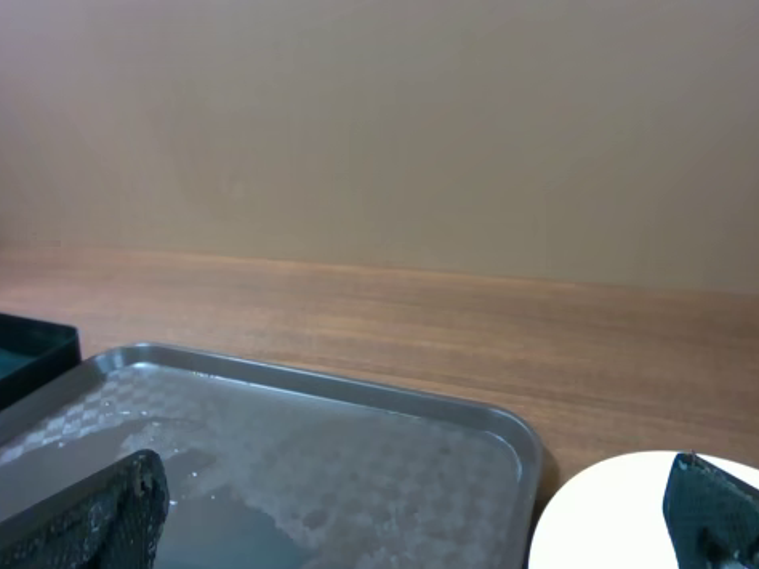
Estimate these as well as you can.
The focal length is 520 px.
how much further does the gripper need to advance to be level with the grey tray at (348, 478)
~186 millimeters.
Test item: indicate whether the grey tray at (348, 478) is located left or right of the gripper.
Left.
